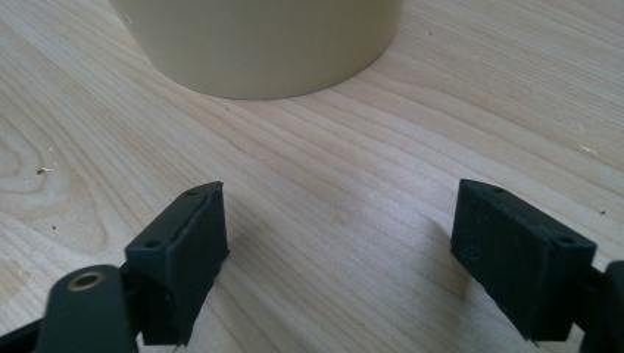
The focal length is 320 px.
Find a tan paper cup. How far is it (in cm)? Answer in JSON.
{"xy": [246, 49], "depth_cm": 11.3}
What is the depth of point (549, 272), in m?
0.060
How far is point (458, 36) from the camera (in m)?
0.157
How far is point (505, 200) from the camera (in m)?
0.075
